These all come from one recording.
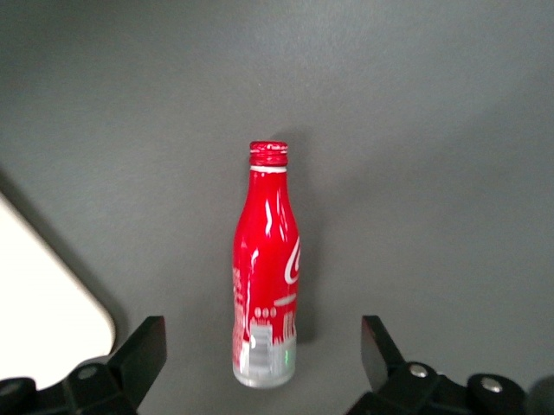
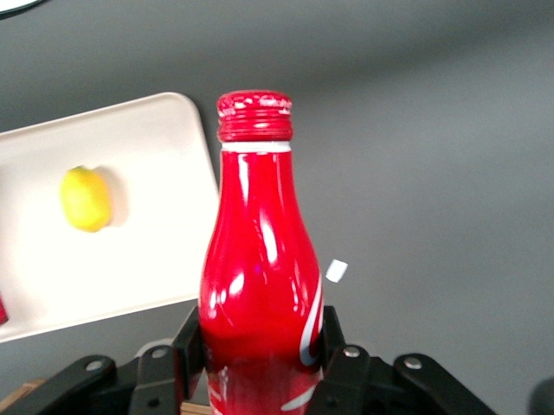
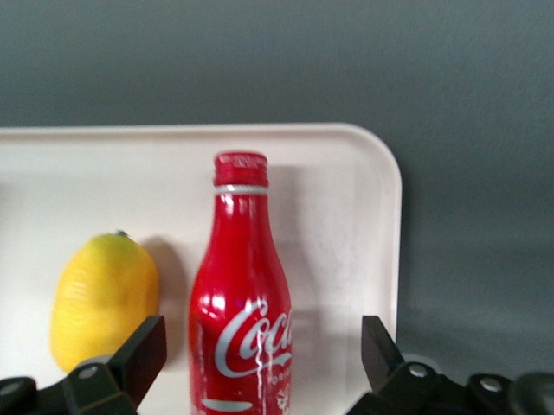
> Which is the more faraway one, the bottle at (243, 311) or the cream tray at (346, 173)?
cream tray
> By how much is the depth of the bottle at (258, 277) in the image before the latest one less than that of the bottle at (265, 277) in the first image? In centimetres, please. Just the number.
10.8
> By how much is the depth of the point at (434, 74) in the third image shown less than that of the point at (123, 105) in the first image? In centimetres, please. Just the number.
6.5
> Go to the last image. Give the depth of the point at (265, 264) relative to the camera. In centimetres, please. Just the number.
16.0
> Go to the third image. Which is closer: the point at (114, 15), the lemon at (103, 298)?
lemon at (103, 298)
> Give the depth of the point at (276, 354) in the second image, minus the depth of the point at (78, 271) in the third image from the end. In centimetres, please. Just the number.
-16.9
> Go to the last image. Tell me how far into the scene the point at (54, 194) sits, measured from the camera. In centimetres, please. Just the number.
22.2
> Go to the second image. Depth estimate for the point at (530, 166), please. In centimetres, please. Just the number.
43.4
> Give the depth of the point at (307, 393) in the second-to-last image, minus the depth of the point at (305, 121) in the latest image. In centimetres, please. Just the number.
-8.5
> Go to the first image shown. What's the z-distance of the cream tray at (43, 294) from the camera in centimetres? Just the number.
27.6
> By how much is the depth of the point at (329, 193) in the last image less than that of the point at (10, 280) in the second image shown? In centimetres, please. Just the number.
24.2
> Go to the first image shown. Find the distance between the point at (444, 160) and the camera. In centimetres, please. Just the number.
26.7
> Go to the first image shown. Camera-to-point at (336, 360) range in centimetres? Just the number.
29.4
